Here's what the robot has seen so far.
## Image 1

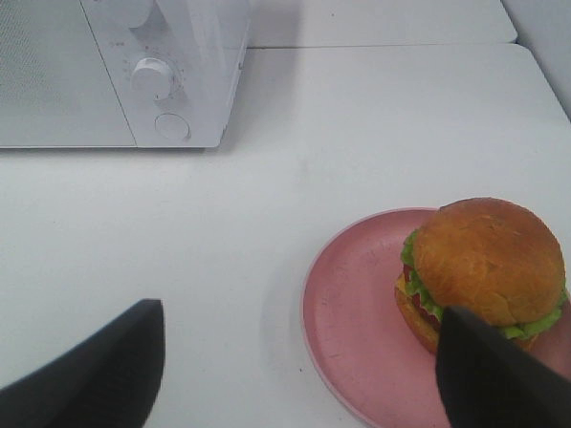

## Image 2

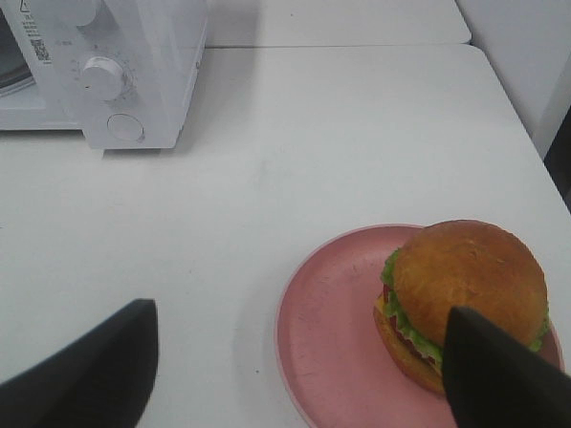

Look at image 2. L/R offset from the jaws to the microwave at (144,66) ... left 14.8 cm
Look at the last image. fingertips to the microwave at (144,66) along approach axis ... 37.4 cm
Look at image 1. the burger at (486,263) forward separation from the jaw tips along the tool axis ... 17.4 cm
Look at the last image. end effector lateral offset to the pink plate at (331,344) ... right 1.8 cm
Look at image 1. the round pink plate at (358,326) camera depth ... 38.8 cm
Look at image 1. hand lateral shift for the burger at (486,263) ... right 11.3 cm
